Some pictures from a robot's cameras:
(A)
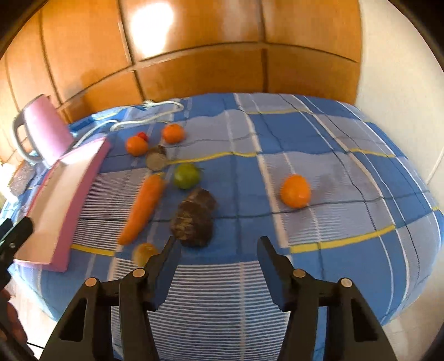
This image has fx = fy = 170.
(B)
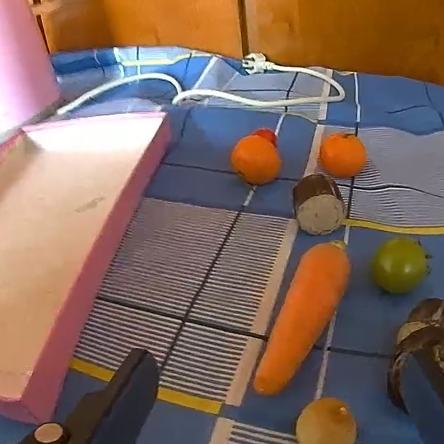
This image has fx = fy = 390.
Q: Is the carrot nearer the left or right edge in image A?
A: left
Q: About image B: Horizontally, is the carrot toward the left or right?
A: right
